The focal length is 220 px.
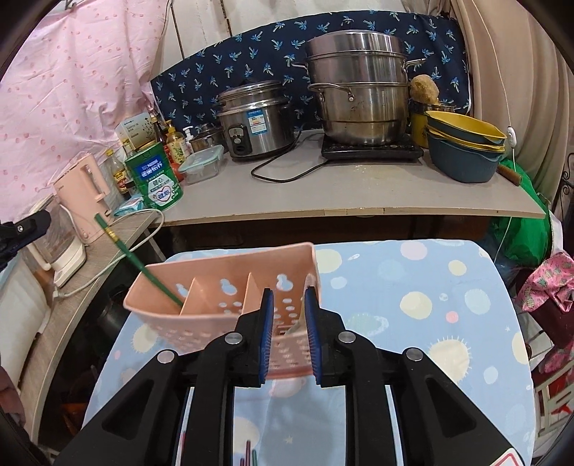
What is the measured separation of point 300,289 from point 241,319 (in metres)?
0.125

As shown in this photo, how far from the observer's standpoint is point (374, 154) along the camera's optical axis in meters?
0.520

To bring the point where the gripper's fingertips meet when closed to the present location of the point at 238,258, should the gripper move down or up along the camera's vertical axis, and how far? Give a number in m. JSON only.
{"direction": "up", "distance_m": 0.021}

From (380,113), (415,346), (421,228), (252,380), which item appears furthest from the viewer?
(421,228)

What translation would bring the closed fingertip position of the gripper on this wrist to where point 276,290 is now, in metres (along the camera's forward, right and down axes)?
(0.087, -0.013, 0.012)

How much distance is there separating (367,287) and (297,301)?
130 millimetres

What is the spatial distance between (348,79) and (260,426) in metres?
0.659

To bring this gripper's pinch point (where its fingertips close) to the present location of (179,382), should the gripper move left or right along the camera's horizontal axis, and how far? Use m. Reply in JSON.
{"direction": "left", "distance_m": 0.039}

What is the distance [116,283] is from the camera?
516mm

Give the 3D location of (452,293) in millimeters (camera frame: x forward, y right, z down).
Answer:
(251, 238, 76)

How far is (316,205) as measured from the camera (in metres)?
0.431

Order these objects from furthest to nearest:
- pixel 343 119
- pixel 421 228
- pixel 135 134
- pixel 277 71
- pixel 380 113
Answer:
pixel 135 134
pixel 277 71
pixel 421 228
pixel 343 119
pixel 380 113

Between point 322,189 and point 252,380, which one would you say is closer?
point 252,380

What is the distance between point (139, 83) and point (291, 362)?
123.6cm

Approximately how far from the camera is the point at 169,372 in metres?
0.056

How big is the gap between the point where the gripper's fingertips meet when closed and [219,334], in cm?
7.6

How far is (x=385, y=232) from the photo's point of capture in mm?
545

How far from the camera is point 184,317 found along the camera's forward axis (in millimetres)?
146

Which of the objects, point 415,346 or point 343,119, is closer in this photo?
point 415,346

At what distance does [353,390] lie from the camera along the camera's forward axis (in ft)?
0.172

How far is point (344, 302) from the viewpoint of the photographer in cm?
29.0

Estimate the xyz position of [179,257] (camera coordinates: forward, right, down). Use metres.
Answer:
(0.470, -0.252, 0.038)

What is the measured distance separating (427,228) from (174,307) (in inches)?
24.42

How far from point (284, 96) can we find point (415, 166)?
46.9cm

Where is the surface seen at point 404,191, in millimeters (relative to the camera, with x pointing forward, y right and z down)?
(418, 246, -104)

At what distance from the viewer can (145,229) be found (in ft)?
1.800
